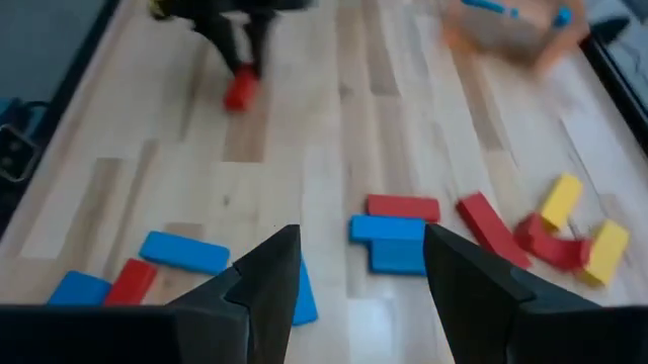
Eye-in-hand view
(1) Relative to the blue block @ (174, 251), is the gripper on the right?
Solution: Yes
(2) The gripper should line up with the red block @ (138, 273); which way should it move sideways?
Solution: left
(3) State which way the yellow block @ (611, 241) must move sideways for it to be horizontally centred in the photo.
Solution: left
